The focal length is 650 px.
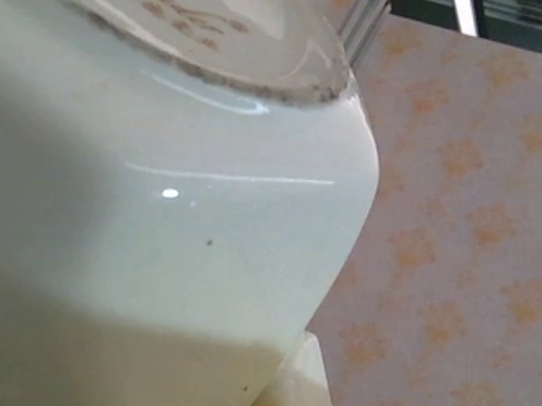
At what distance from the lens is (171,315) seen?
0.068 m

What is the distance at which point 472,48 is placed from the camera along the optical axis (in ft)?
2.620

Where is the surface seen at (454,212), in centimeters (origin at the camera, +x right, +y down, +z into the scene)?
(21.4, 1.1, 74.1)

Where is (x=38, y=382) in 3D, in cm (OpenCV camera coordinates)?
(-2.3, 1.8, 6.5)

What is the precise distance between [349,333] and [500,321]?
16.9 centimetres

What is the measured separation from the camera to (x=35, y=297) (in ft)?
0.202

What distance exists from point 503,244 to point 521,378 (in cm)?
14.7

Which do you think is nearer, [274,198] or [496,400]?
[274,198]

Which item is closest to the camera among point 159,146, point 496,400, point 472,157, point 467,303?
point 159,146

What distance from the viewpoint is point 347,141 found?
82 millimetres

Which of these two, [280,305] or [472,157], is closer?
[280,305]

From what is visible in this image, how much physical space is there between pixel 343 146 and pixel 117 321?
3.5 cm

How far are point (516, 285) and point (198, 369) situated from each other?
67.5cm

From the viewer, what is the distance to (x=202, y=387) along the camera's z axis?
7.6cm

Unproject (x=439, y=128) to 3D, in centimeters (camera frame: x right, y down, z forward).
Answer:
(20.7, -9.1, 78.2)

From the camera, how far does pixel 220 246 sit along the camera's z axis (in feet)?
0.225

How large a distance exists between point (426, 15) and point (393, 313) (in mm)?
2597

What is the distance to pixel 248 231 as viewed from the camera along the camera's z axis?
0.070 meters

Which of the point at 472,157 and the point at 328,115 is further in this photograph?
the point at 472,157

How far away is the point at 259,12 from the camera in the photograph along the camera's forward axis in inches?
3.65

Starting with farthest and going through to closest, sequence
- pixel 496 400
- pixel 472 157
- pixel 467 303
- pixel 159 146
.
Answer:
pixel 472 157, pixel 467 303, pixel 496 400, pixel 159 146

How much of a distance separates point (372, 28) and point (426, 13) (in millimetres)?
2372

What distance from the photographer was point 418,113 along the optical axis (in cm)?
79.9
